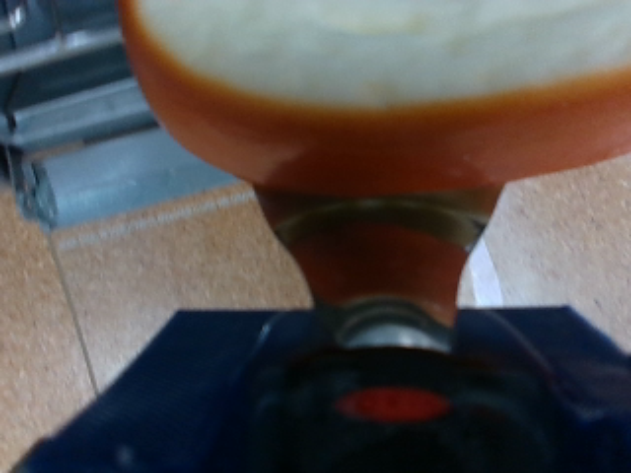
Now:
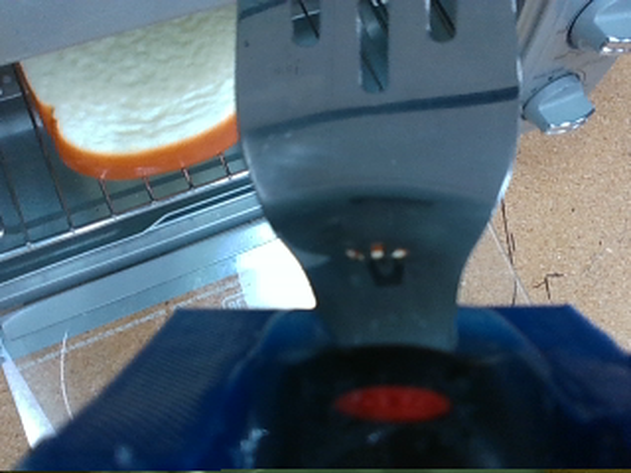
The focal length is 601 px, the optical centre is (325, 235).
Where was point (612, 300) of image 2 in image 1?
out of view
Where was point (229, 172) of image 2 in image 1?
out of view
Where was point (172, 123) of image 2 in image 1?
out of view
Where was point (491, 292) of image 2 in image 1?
out of view
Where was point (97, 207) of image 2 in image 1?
out of view
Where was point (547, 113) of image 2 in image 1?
out of view
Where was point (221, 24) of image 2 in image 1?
out of view
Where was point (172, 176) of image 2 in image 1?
out of view
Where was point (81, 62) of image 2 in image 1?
out of view
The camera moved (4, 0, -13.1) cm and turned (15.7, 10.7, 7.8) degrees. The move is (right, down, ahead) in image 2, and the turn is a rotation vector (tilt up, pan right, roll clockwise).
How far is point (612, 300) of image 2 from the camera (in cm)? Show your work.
Match in image 1: out of view, so can't triangulate
Depth ~ 43.5 cm
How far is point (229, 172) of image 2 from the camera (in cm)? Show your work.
Match in image 1: out of view, so can't triangulate
Depth ~ 28.3 cm
